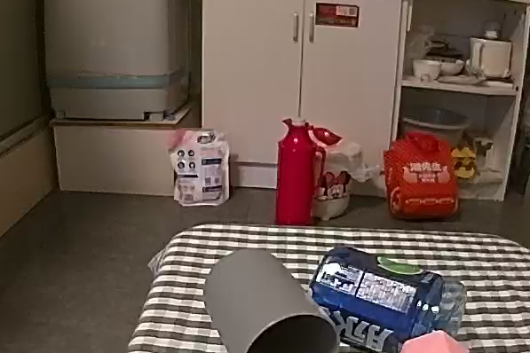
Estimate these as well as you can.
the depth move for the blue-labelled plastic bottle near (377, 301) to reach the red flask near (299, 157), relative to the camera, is farther
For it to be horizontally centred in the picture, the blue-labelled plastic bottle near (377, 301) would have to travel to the left.
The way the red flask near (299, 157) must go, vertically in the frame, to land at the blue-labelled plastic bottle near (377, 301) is down.
